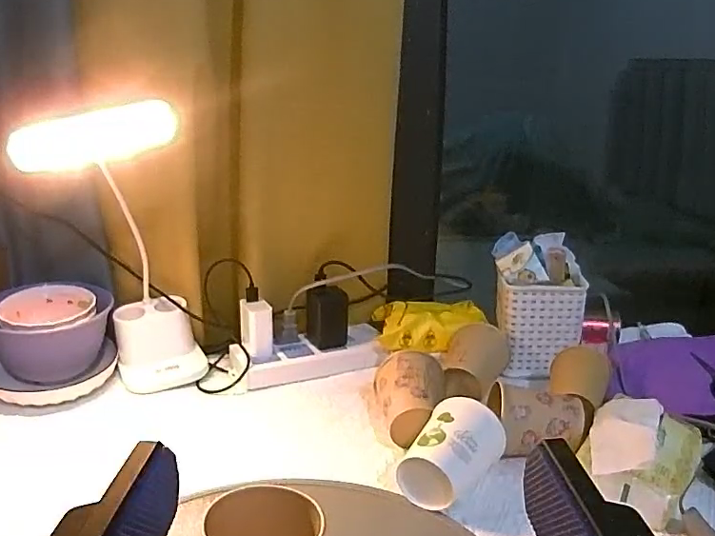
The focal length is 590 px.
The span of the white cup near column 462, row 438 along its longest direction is 99 mm.
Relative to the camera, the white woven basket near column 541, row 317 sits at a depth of 645 mm.
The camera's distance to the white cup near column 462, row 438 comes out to 451 mm.
